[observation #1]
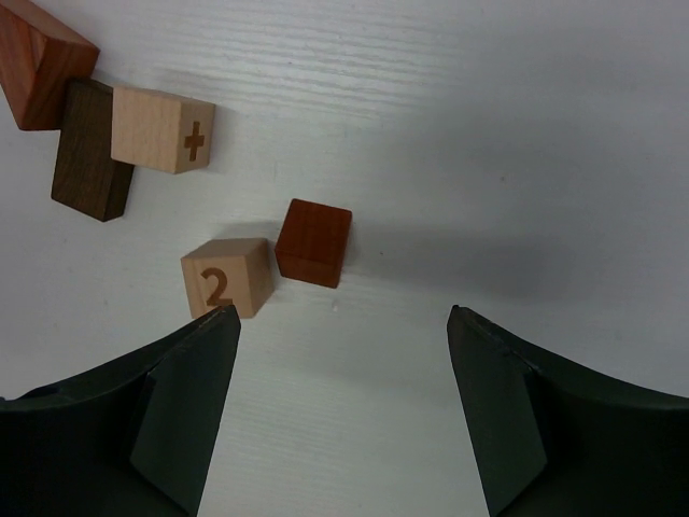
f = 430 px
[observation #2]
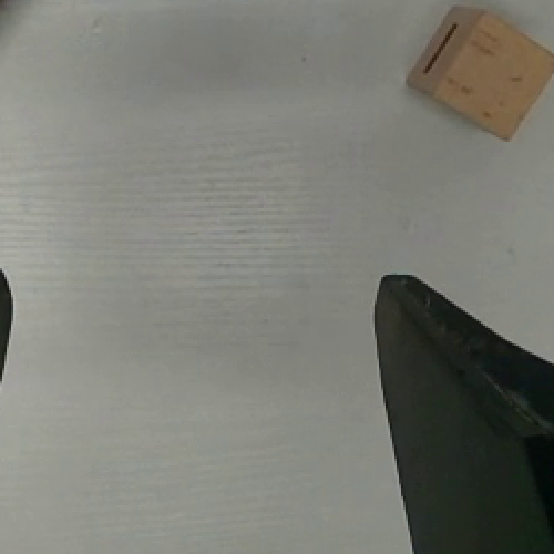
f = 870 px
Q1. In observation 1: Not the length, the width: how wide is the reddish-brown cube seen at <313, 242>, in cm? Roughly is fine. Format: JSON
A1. {"value_cm": 3}

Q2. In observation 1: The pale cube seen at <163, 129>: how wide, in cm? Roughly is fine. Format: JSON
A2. {"value_cm": 4}

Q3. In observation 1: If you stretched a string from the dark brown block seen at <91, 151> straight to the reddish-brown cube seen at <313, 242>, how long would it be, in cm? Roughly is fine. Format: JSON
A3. {"value_cm": 11}

